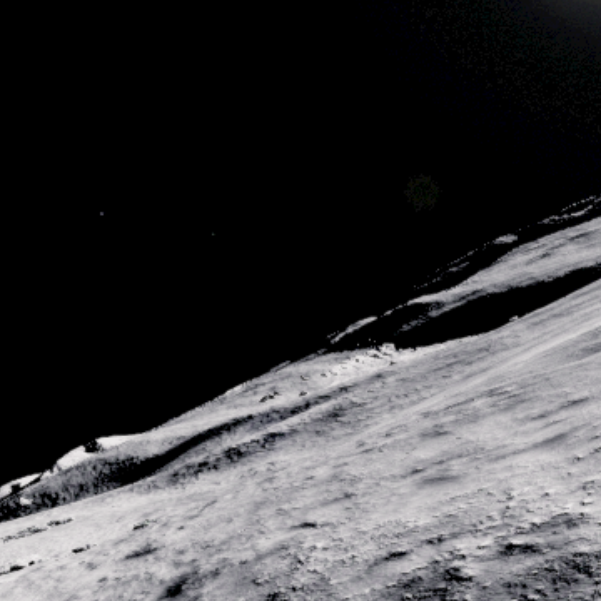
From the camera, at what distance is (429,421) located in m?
13.8

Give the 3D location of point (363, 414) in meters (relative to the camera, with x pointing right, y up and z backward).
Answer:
(6.81, -11.97, -54.88)

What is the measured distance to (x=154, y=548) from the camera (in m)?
12.1

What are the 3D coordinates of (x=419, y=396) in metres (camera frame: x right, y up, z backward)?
(11.17, -8.90, -47.91)

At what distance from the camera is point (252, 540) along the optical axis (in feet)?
29.2

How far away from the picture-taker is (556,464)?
5214 millimetres

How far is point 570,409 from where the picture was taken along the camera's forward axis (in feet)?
26.1

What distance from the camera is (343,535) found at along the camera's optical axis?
6336mm

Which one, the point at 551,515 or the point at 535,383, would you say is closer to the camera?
the point at 551,515

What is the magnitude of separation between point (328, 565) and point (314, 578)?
203 mm

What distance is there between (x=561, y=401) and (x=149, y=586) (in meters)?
7.41

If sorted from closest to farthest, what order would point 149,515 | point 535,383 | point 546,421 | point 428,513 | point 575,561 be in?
point 575,561 < point 428,513 < point 546,421 < point 535,383 < point 149,515

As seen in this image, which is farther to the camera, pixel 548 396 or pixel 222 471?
pixel 222 471

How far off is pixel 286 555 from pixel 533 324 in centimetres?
6329

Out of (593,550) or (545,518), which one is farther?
(545,518)

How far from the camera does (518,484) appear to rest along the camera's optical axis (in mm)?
5103

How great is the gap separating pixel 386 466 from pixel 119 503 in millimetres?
62505

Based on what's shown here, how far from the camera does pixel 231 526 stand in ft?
35.5

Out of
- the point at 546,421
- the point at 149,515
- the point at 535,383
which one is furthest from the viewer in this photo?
the point at 149,515

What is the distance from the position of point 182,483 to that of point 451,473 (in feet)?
204

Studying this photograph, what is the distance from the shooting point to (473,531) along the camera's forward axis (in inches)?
169

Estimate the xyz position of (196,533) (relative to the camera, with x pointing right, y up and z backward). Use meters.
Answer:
(-2.14, -5.02, -11.76)

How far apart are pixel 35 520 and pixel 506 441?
74904 mm
